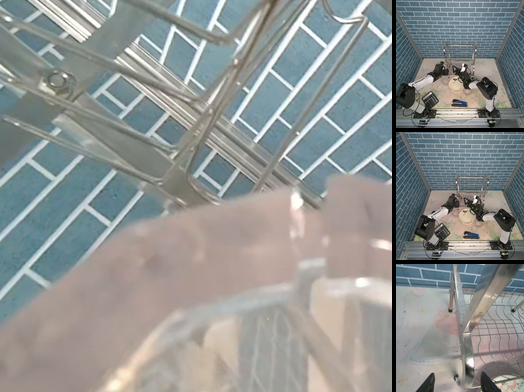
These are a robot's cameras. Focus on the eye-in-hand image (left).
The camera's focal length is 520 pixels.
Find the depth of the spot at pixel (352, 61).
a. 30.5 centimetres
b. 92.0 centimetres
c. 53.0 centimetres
c.
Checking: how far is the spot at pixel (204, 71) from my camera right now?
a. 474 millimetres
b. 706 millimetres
b.
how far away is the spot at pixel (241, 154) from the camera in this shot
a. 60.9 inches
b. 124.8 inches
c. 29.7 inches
c.
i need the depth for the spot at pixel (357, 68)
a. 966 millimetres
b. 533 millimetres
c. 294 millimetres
b.
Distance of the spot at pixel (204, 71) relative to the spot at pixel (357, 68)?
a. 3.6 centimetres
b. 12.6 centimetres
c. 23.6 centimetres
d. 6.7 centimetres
c.
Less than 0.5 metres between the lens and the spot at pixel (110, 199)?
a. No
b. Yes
a.
